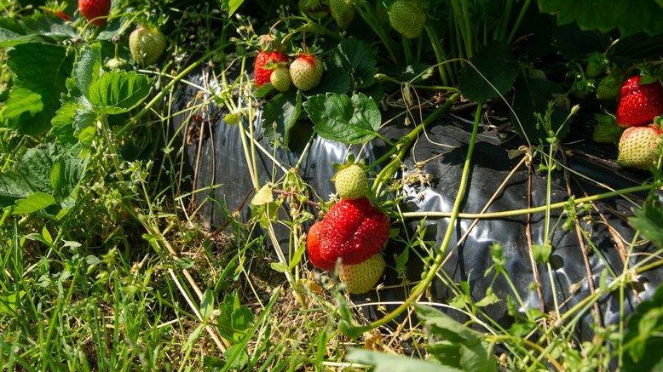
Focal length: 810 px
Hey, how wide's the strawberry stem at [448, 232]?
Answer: 3 mm
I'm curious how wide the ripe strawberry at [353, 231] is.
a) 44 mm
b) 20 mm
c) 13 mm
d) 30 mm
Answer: a
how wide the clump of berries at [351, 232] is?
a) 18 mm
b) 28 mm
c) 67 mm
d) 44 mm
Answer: d
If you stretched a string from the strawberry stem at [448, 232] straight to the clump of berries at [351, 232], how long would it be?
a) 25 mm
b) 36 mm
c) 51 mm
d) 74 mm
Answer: c
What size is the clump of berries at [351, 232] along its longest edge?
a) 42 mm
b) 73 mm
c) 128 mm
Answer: b
